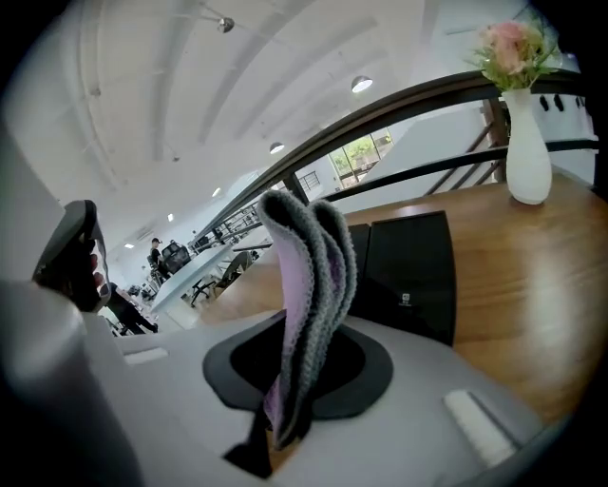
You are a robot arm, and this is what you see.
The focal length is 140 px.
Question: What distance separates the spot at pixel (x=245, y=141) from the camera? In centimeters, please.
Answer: Around 449.6 cm.

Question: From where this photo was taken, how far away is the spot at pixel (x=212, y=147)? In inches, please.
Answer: It's 155.2 in away.

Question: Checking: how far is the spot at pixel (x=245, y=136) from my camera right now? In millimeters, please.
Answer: That's 4311 mm.

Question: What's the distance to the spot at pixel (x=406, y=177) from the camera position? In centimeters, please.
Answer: That's 42.2 cm.

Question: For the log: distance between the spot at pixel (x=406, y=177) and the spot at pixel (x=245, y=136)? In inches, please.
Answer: That's roughly 229.4 in.

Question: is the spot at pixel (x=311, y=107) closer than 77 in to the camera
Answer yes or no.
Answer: no

